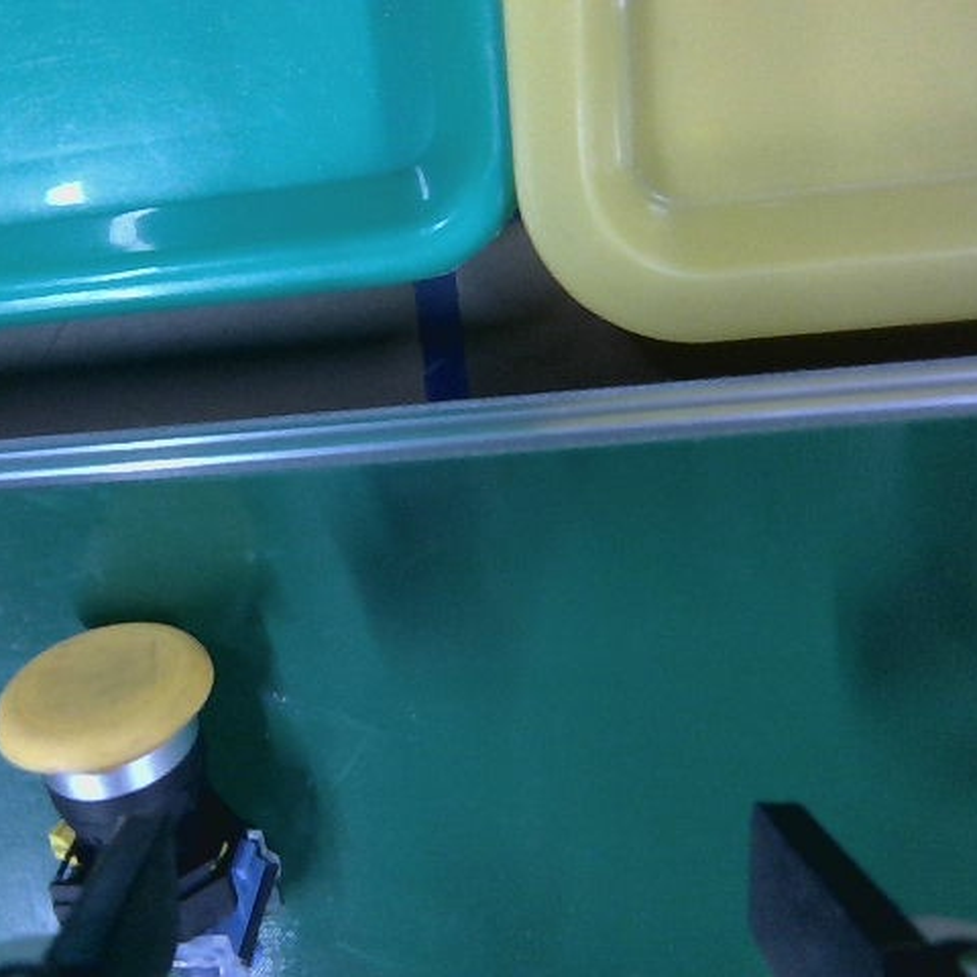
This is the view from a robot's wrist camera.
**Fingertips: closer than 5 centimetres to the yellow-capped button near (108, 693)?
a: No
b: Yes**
a

